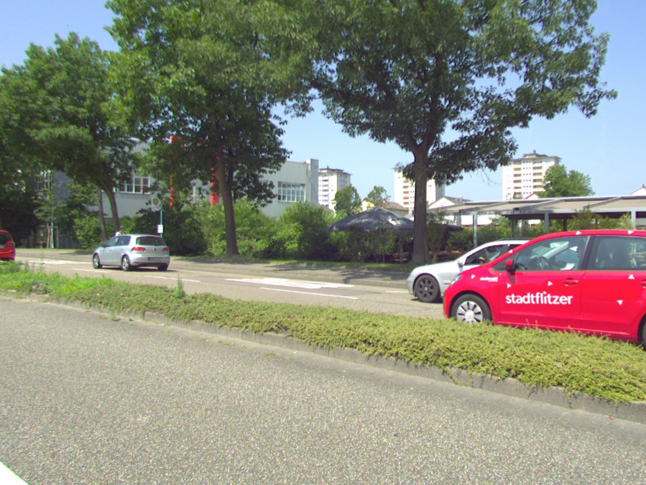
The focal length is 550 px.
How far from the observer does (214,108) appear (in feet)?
76.2

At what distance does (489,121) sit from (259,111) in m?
14.3

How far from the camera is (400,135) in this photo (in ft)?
64.7

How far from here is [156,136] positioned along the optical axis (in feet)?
85.4

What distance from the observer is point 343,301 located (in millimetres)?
12030

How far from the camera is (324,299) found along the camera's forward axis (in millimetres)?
12229

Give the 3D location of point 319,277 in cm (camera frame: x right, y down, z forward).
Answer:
(-10, 116, 1893)

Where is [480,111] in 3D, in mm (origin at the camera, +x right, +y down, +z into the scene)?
(5431, -4363, 18374)

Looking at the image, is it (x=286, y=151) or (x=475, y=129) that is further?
(x=286, y=151)

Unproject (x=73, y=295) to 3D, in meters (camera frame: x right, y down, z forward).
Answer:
(-4.61, 0.96, 10.42)

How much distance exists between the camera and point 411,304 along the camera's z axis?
461 inches

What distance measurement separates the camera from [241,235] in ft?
149

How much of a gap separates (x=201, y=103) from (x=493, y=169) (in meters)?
13.1

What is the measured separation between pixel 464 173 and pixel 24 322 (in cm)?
1737

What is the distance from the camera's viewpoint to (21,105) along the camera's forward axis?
31.4m

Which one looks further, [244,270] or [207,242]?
[207,242]

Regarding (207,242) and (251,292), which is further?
(207,242)

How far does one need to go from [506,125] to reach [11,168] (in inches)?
1831

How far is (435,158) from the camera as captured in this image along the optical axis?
850 inches

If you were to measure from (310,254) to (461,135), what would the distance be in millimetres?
15270

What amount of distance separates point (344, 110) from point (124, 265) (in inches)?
433

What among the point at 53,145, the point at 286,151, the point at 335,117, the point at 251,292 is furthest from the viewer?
the point at 53,145

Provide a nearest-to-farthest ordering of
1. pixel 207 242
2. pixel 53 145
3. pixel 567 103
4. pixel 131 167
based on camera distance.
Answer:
1. pixel 567 103
2. pixel 53 145
3. pixel 131 167
4. pixel 207 242
